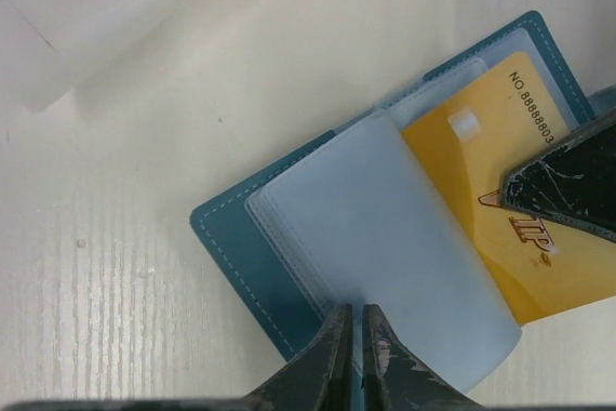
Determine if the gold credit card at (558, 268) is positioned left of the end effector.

Nope

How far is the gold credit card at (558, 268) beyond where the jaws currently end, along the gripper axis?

About 0.7 inches

